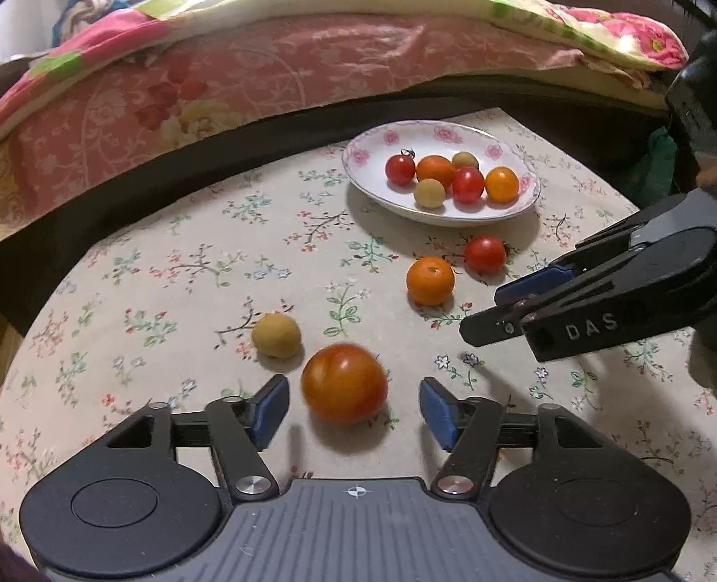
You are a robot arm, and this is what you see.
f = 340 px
Okay, the surface at (619,197) versus the surface at (641,215): which one's closer to the camera? -> The surface at (641,215).
Okay, the surface at (283,204) versus the surface at (557,115): which one's closer to the camera? -> The surface at (283,204).
Okay, the surface at (169,184) versus the surface at (581,443): which one's closer to the camera? -> The surface at (581,443).
Need depth of the surface at (430,238) from the camera. Answer in metres. -> 0.271 meters.
